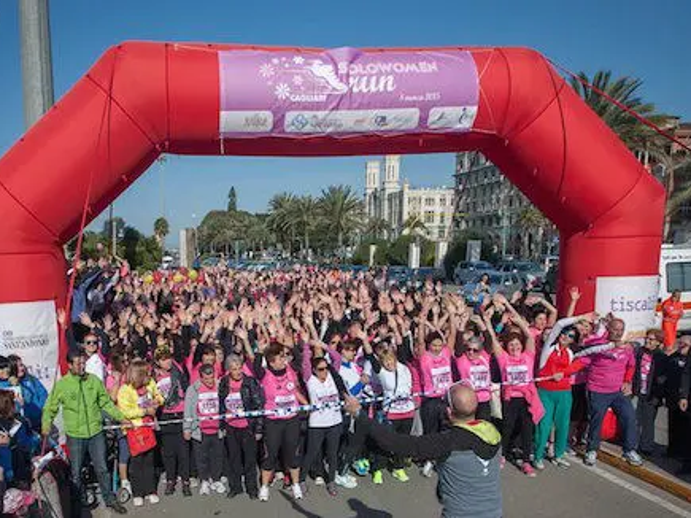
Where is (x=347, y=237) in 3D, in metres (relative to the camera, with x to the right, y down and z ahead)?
(0.13, -2.31, 56.02)

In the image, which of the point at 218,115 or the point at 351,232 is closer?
the point at 218,115

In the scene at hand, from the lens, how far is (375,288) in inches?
558

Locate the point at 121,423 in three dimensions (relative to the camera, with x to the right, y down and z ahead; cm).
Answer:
(-228, 167, 521)

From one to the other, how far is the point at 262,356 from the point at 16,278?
2.96 meters

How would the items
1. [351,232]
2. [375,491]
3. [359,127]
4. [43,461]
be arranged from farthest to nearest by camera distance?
[351,232], [359,127], [375,491], [43,461]

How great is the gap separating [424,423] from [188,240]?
28.3 metres

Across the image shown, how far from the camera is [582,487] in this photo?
5529 mm

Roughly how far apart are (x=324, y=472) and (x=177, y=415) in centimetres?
176

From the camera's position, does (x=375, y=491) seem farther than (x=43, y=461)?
Yes

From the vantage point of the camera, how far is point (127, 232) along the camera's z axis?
106 feet

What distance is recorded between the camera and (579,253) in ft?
23.3

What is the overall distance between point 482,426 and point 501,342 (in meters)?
3.46

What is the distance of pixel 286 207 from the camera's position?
55.6 metres

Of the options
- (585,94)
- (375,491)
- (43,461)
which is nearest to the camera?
(43,461)

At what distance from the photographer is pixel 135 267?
30.2 metres

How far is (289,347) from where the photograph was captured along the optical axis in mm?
6823

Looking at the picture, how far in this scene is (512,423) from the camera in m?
6.02

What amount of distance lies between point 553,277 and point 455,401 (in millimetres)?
16919

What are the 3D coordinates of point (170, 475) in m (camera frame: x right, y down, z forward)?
(-1.87, 2.32, 5.51)

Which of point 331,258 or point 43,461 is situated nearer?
point 43,461

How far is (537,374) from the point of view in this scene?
6.16 m

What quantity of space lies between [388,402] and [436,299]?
4.00 meters
